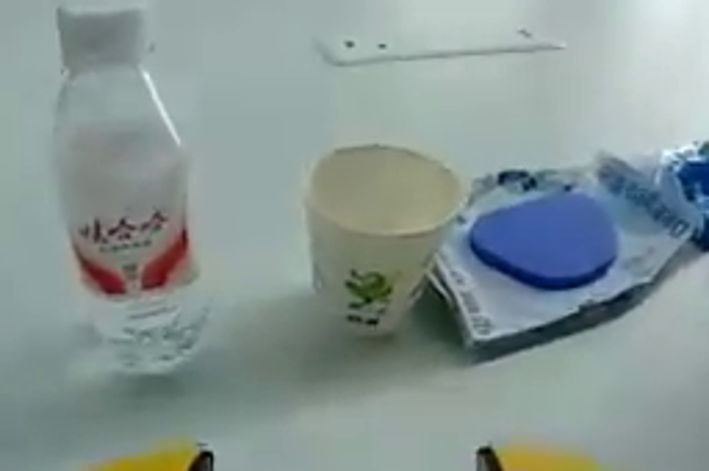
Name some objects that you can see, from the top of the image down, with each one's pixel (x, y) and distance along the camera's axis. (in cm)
white power strip: [380, 45]; 57.1 cm
clear plastic water bottle: [120, 159]; 18.7 cm
paper cup: [378, 214]; 29.4 cm
blue oval object: [552, 242]; 35.1 cm
blue white plastic packet: [494, 314]; 30.4 cm

